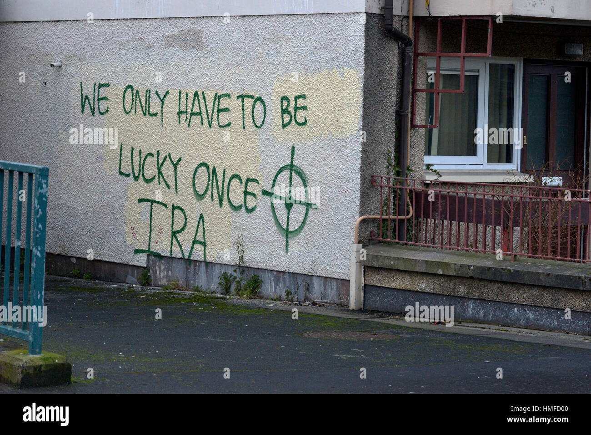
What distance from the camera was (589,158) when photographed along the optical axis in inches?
829

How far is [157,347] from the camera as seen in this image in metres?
13.3

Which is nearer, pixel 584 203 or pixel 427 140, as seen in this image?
pixel 584 203

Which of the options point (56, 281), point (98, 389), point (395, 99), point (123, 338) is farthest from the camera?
point (56, 281)

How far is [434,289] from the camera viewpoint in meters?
16.5

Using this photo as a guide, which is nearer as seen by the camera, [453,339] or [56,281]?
[453,339]

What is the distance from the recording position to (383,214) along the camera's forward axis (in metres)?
17.8

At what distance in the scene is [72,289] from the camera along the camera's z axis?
20.4 metres

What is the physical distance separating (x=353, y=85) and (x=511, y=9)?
1.73 meters

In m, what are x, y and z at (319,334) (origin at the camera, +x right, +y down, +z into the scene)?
(0.20, 1.00, 14.73)

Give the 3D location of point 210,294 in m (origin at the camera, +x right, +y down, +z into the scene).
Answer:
(-0.97, 0.87, 19.64)

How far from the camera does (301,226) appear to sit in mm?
18125

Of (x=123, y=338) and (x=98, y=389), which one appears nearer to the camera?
(x=98, y=389)

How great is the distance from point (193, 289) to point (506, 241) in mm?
4819

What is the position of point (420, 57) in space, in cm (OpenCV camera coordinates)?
(133, -170, 1823)

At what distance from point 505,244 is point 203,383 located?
20.3 feet

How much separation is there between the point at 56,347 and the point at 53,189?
1056cm

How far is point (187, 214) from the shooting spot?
66.1 feet

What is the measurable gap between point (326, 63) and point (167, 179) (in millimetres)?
3674

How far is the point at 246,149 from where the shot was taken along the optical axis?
1894 cm

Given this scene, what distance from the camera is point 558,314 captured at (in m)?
15.1

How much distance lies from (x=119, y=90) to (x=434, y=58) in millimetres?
4559

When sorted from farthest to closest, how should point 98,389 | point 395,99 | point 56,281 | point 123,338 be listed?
point 56,281
point 395,99
point 123,338
point 98,389
